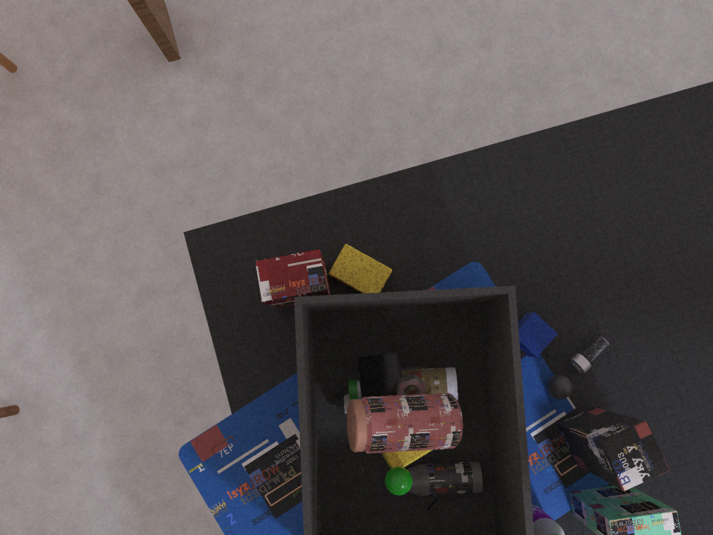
camera to the surface at (414, 509) distance pls
Options: 1101 millimetres | 529 millimetres | 254 millimetres
Answer: 1101 millimetres
Work out how far the sponge at (359, 271) is from the camera's viewpoint.
Options: 1121 millimetres | 1781 millimetres | 705 millimetres
Answer: 1121 millimetres
Depth reading at the box at (623, 512)?
Options: 462 millimetres | 958 millimetres | 223 millimetres
Answer: 958 millimetres
